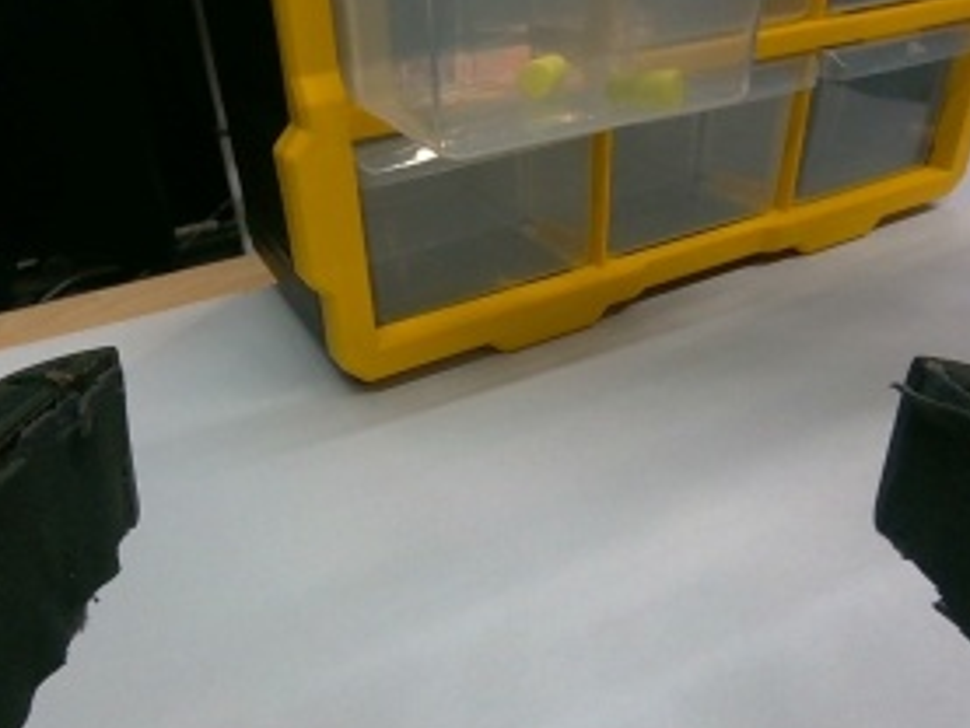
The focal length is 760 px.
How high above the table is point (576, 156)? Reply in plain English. Its height is 82 mm.
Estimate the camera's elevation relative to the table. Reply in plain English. The camera is at 184 mm.
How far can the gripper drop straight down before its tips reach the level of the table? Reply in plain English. The tips are 119 mm up.
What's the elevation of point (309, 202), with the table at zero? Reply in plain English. Its height is 92 mm.
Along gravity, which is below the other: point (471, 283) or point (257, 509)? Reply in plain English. Point (257, 509) is lower.
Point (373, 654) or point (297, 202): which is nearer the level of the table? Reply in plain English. Point (373, 654) is lower.
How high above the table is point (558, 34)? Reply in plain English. Its height is 146 mm.
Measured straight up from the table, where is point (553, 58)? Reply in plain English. It's 140 mm up.
